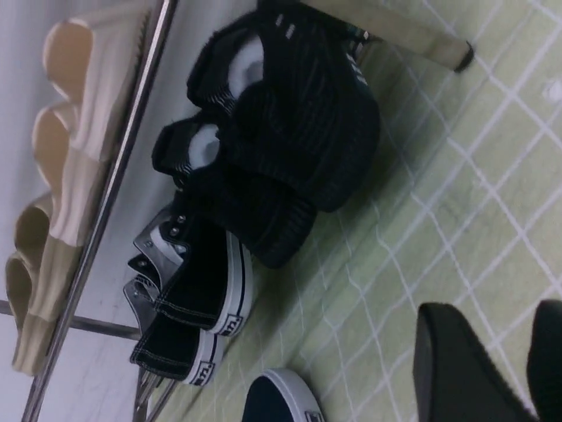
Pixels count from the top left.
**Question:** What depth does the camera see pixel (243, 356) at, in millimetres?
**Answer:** 673

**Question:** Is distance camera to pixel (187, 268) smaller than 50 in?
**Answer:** yep

